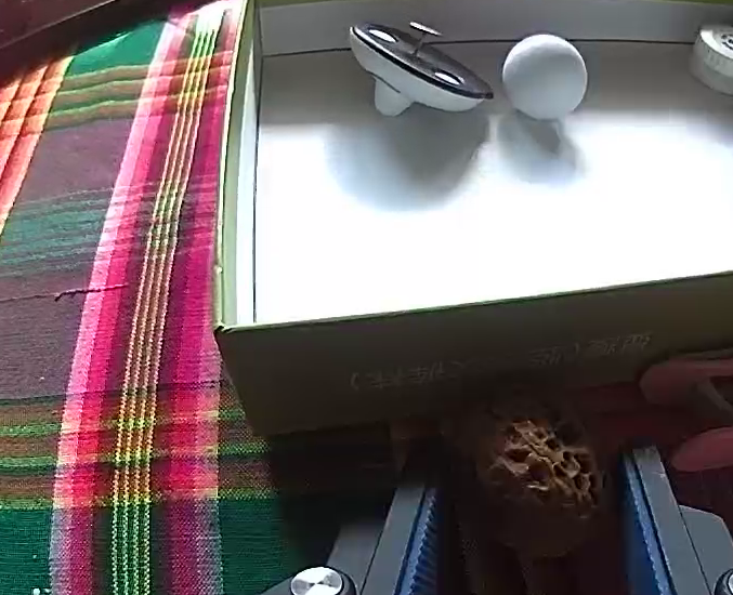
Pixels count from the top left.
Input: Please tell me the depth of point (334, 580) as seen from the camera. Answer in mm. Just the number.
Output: 82
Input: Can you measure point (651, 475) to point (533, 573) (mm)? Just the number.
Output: 33
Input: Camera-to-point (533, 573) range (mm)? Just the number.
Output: 116
